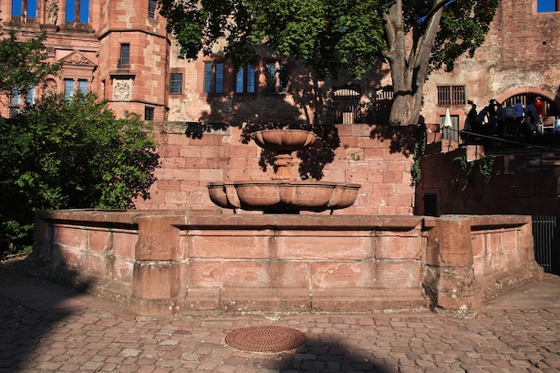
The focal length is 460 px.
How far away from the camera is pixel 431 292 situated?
5296mm

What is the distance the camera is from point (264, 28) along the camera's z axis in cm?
1355

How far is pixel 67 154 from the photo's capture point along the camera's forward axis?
42.3 ft

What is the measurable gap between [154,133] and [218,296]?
11.4 m

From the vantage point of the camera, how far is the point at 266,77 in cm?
2659

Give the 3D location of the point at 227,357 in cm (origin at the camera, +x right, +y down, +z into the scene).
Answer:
(-44, 145, 392)

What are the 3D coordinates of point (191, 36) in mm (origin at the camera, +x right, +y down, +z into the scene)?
(-2854, -4880, 15041)

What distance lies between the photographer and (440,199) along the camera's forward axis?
13.9 metres

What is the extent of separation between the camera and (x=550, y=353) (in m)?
4.09

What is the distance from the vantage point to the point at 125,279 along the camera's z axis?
5.58m

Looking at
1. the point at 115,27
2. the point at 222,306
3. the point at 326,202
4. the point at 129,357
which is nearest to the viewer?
the point at 129,357

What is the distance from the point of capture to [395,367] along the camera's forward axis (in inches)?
146

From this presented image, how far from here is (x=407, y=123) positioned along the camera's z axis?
15.9 metres

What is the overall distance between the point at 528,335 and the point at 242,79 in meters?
23.9

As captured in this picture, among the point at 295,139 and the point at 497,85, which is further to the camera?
the point at 497,85

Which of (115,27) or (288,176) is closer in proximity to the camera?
(288,176)

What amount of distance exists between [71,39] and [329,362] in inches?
1125

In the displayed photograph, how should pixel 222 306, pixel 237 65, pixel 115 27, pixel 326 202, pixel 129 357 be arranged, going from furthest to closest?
1. pixel 115 27
2. pixel 237 65
3. pixel 326 202
4. pixel 222 306
5. pixel 129 357

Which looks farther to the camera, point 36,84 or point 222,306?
point 36,84

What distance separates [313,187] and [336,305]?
253 cm

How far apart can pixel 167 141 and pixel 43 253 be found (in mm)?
8538

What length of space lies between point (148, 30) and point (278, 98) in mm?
7875

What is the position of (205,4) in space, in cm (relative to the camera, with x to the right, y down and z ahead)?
(-241, -591, 1504)
